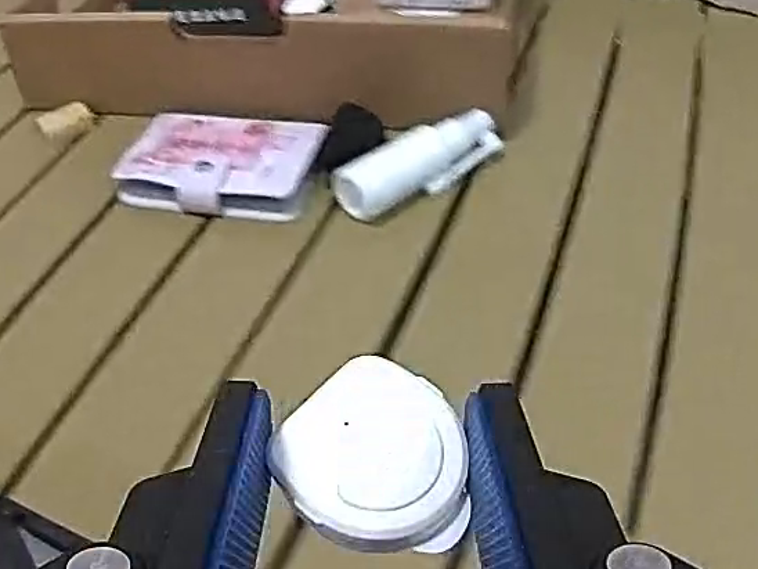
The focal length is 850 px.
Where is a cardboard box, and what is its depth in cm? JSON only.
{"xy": [78, 50], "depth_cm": 48.7}
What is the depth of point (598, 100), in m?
0.508
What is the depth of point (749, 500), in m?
0.289
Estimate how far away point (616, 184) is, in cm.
44.2
